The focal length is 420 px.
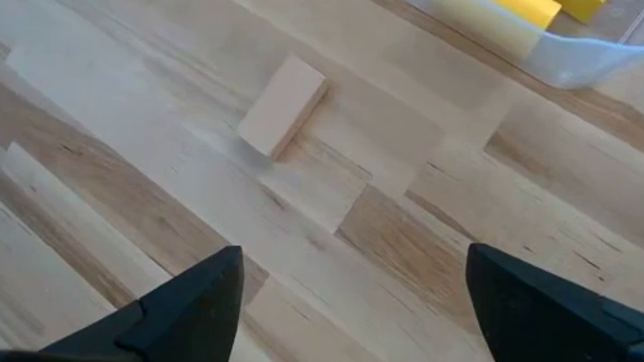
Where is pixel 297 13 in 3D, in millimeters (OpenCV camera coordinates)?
(-17, -111, 284)

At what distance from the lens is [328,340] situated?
257 millimetres

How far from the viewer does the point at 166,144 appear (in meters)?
0.296

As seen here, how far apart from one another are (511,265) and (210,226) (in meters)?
0.224

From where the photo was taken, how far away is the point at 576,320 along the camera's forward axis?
0.218 feet

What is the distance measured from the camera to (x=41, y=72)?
32.8 centimetres

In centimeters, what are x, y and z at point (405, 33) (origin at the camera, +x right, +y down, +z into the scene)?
(5.2, -9.2, 26.6)

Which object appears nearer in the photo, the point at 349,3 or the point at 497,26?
the point at 497,26

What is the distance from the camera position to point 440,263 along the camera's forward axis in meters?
0.247

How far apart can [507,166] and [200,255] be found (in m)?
0.200

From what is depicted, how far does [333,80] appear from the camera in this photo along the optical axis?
27.3 centimetres

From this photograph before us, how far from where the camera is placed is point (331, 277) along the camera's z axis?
0.261 metres

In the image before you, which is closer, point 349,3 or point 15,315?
point 349,3

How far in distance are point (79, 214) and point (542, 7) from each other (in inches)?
12.78

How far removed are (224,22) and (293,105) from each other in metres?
0.087

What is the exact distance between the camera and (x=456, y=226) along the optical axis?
0.248m

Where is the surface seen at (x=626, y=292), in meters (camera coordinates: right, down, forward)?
(0.162, 0.059, 0.225)

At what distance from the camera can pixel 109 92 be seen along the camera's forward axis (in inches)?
12.26

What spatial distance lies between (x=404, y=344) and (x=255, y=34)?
220 mm

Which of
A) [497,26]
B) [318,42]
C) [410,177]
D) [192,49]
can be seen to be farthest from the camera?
[192,49]

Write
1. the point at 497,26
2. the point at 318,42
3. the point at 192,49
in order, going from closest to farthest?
the point at 497,26, the point at 318,42, the point at 192,49

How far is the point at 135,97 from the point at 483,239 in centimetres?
25.5
